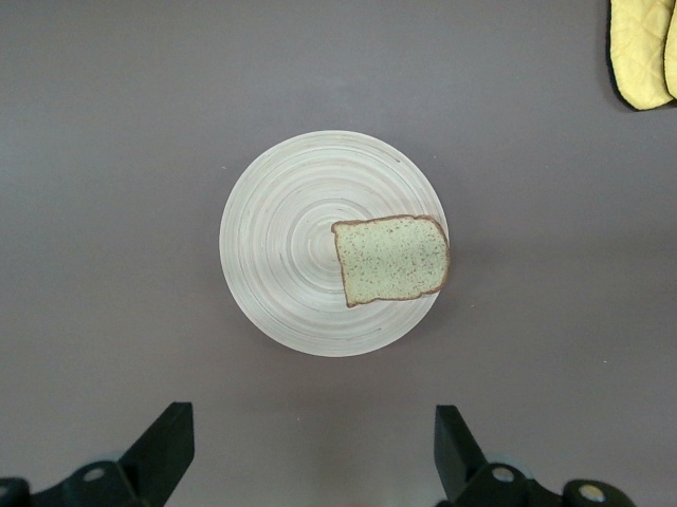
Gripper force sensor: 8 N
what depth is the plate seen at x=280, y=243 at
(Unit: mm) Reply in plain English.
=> About 557 millimetres from the camera.
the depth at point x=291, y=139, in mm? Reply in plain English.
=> Depth: 502 millimetres.
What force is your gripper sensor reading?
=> My gripper force sensor reads 8 N.
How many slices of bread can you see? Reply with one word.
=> One
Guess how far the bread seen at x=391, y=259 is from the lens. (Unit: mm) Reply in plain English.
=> Around 524 millimetres.
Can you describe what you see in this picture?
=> A slice of bread rests on a round, pale plate on a grey surface, with a yellow quilted item in the top right corner and two black gripper fingers at the bottom.
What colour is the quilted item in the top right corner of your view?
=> It is yellow with a black edge.
